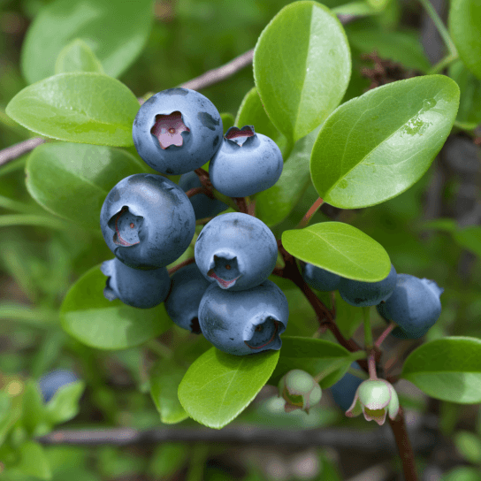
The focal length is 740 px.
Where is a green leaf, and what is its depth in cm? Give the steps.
Location: (383, 141)
Edges: (317, 192), (455, 84)
Size in pixels = √((455 − 317)² + (192 − 84)²) = 175 px
Actual size ≈ 2.3 cm
Distance = focal length × actual size / size in pixels = 740 × 2.3 / 175 = 9.7 cm
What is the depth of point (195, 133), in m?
0.09
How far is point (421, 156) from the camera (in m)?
0.10
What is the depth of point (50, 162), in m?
0.11
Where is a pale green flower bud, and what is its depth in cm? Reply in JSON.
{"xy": [375, 401], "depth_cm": 9.9}
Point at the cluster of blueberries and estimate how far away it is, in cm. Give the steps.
Location: (223, 244)
Edges: (127, 177), (421, 336)
Size in pixels = √((421 − 127)² + (336 − 177)²) = 334 px
Actual size ≈ 4.2 cm
Distance = focal length × actual size / size in pixels = 740 × 4.2 / 334 = 9.3 cm
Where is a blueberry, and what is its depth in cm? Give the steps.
Location: (147, 221)
Edges: (120, 180), (174, 260)
Size in pixels = √((174 − 120)² + (260 − 180)²) = 97 px
Actual size ≈ 1.2 cm
Distance = focal length × actual size / size in pixels = 740 × 1.2 / 97 = 9.2 cm
